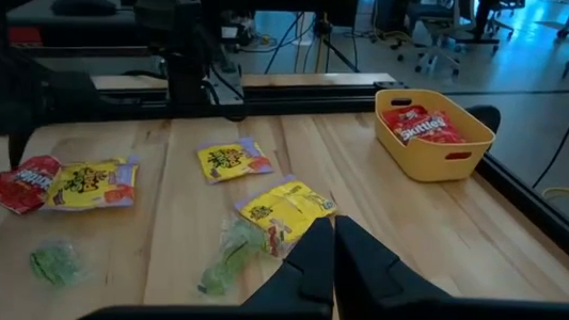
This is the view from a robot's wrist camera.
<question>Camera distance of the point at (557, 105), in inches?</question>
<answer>114.9 inches</answer>
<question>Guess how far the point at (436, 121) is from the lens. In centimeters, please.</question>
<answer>43.9 centimeters</answer>
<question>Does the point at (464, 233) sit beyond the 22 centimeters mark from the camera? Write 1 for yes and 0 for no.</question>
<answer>1</answer>
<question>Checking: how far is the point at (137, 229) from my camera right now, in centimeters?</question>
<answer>32.4 centimeters</answer>
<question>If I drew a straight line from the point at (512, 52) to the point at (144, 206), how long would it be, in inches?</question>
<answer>195.7 inches</answer>
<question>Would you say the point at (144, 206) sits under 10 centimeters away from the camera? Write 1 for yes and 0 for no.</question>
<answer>0</answer>
